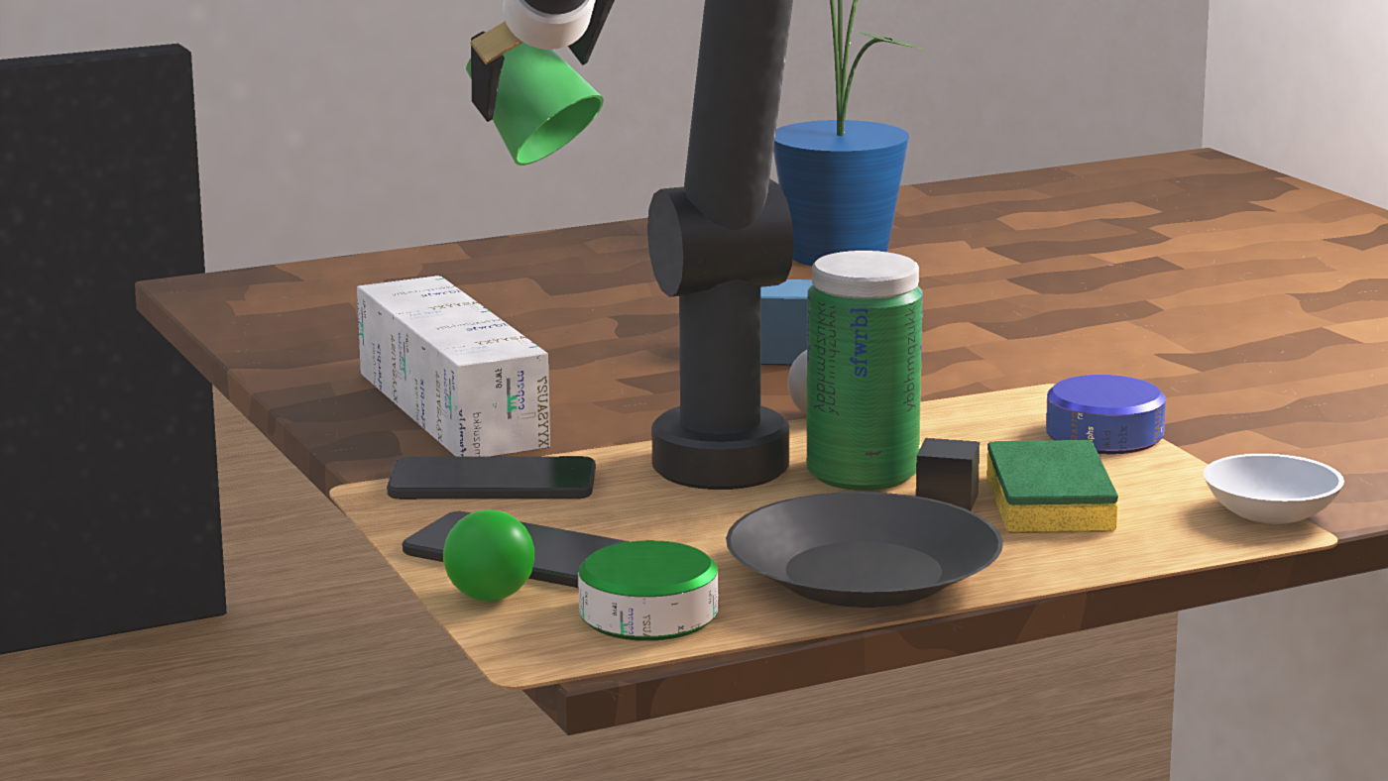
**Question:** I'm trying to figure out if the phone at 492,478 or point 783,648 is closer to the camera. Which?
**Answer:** Point 783,648.

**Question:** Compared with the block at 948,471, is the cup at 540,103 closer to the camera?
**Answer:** No.

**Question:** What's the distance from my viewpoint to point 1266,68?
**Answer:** 9.2 feet.

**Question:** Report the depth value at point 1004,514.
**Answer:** 6.1 feet.

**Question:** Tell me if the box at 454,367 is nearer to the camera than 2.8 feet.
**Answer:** No.

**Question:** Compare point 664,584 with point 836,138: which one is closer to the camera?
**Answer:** Point 664,584.

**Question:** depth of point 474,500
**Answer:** 6.3 feet.

